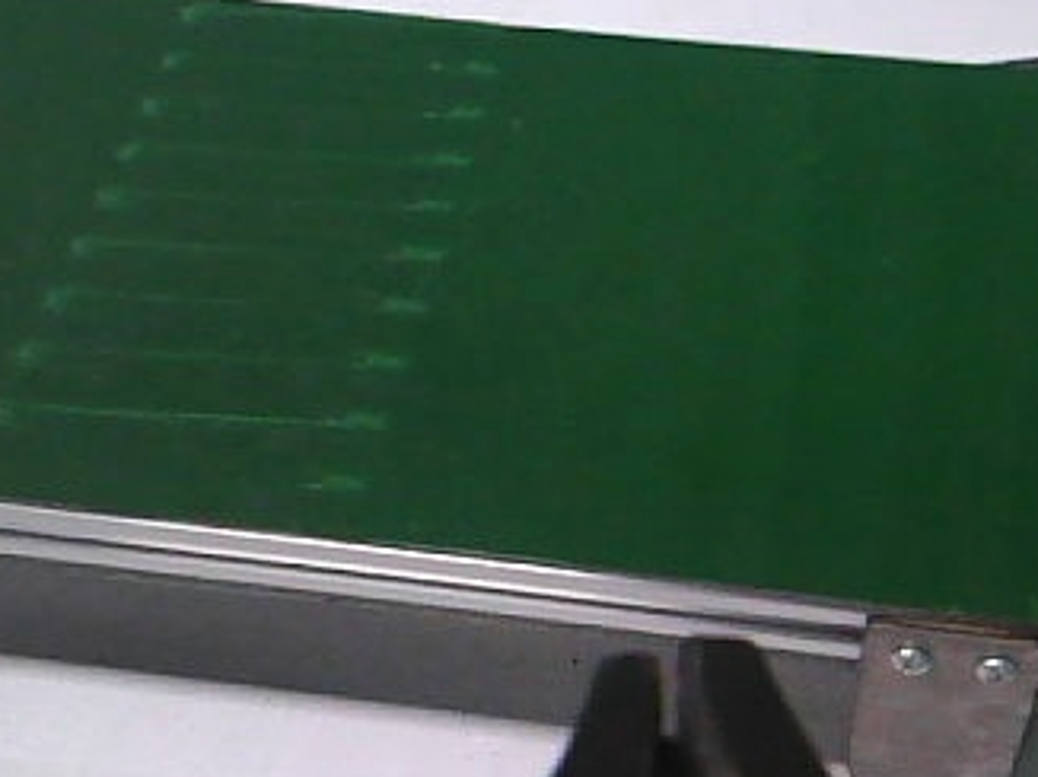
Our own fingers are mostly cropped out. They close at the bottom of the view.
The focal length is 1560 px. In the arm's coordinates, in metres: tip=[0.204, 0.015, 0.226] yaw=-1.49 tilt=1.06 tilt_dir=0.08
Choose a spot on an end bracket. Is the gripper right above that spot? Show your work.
End bracket: at (950, 708)
Spot straight below the gripper: below the picture
Error right in the picture ≈ 0.047 m
Error up in the picture ≈ 0.089 m
Picture right, in the arm's axes = (cos(yaw), sin(yaw)) = (cos(-1.49), sin(-1.49)) = (0.081, -0.997)
Picture up, in the arm's axes = (-sin(yaw), cos(yaw)) = (0.997, 0.081)
Move = error right × picture right + error up × picture up = 0.047 × (0.081, -0.997) + 0.089 × (0.997, 0.081) = (0.093, -0.040) m
Goal = tip + move = (0.204, 0.015) + (0.093, -0.040) = (0.297, -0.025) m
Distance to move = √(0.093² + (-0.040)²) = 0.101 m
Lined up (within 0.02 m)? 0.101 ≥ 0.02, so no
